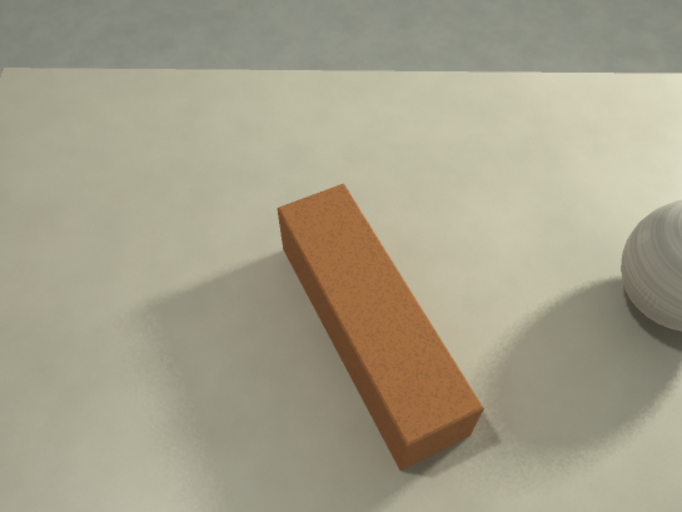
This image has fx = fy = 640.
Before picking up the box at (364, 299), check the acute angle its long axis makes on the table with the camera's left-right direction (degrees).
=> 64
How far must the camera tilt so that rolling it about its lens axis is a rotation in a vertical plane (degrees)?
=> 56
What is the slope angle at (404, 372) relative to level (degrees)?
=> 0
